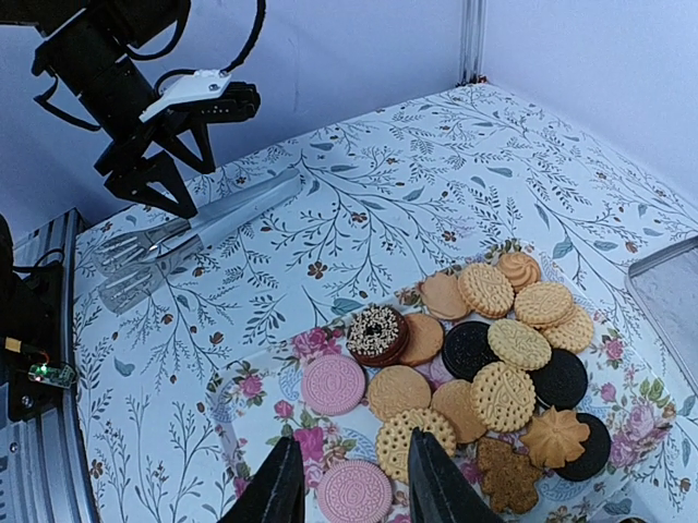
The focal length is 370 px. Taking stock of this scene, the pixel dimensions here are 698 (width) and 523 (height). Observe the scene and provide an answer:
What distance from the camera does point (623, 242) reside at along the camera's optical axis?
0.32m

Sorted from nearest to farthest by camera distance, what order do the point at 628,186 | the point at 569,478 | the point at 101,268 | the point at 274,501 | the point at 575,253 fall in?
1. the point at 274,501
2. the point at 569,478
3. the point at 575,253
4. the point at 101,268
5. the point at 628,186

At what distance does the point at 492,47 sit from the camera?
0.57 meters

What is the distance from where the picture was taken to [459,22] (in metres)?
0.56

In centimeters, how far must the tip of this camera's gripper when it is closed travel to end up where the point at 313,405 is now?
14.9

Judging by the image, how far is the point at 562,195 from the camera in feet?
1.21

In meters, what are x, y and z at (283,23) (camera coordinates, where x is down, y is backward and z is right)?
(-0.327, -0.440, -0.093)

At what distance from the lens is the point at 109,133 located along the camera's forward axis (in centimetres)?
25.7

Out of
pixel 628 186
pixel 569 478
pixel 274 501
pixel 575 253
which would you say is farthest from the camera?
pixel 628 186

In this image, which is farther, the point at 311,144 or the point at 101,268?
the point at 311,144

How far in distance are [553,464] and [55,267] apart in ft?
1.68

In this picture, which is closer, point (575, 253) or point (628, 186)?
point (575, 253)

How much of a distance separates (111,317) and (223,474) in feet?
0.63

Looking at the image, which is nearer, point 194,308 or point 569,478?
point 569,478

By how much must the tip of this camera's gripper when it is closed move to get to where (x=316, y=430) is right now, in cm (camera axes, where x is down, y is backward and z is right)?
(6.1, -13.3, -2.3)

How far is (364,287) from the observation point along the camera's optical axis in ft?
1.01

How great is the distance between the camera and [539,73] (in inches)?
20.18

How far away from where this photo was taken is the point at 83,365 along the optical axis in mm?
269

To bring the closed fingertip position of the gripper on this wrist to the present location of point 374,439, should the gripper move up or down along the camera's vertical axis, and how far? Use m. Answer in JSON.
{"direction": "down", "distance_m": 0.064}

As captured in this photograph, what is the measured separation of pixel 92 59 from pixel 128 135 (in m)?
0.07

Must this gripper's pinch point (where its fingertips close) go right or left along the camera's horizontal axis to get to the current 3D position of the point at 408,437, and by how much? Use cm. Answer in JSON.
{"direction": "right", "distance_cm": 3.3}

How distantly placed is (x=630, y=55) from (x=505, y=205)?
31.6 centimetres

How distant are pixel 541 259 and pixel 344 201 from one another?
8.08 inches

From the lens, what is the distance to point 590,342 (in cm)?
23.8

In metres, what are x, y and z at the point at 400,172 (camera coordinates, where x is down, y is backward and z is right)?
(-0.098, -0.412, 0.057)

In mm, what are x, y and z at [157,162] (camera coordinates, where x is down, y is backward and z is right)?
(-77, -263, -153)

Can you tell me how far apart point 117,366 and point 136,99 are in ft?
0.74
